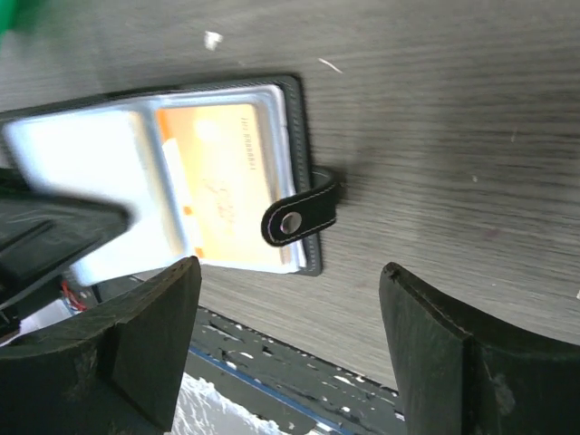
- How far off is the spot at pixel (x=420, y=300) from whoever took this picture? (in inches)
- 4 inches
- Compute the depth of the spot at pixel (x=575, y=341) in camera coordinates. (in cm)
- 14 centimeters
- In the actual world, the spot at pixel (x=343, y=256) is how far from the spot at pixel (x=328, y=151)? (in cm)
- 5 centimeters
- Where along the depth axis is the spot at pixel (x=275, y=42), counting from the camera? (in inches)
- 6 inches
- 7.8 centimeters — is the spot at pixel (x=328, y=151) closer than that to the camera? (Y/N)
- N
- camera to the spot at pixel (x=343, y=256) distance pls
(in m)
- 0.20 meters
